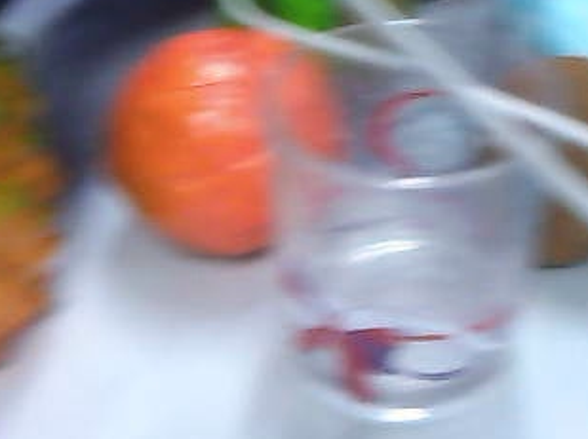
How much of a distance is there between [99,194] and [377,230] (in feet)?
0.546

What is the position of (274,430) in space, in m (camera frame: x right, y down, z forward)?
(-0.005, 0.061, 0.260)

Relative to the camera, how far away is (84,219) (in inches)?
13.18

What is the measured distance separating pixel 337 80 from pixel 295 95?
0.024m

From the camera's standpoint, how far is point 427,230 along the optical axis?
206 millimetres

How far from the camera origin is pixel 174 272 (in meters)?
0.311

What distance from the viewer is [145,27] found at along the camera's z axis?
430 mm

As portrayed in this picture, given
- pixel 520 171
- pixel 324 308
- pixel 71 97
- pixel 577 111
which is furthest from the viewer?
pixel 71 97

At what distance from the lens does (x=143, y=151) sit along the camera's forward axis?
0.273 m

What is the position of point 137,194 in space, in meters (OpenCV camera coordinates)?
(-0.048, -0.008, 0.277)

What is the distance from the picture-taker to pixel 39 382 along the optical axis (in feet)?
0.920

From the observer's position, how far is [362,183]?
0.199 meters

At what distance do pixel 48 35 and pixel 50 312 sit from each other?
18.4 cm

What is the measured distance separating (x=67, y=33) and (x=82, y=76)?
0.043 m

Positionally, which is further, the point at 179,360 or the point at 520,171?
the point at 179,360

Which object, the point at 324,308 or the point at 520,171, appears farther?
the point at 324,308

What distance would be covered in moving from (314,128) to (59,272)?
112 mm

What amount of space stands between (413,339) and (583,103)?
94 millimetres

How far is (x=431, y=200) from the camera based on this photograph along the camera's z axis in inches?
7.84

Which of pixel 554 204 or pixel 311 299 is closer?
pixel 311 299

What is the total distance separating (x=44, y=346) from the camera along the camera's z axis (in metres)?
0.292

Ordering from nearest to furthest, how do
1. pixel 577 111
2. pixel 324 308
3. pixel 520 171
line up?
pixel 520 171
pixel 324 308
pixel 577 111

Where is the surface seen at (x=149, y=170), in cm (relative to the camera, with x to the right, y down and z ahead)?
(-4.4, -1.6, 27.3)
